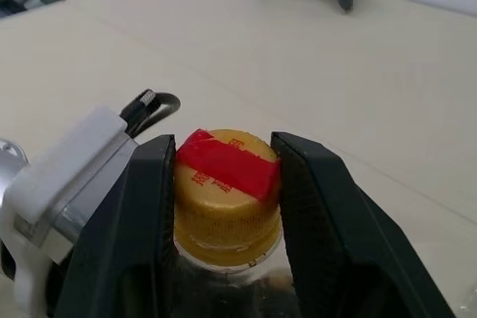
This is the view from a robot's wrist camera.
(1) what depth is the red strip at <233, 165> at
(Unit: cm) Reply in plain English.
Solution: About 8.7 cm.
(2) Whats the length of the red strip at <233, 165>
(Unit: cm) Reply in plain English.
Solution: That's around 2.2 cm.
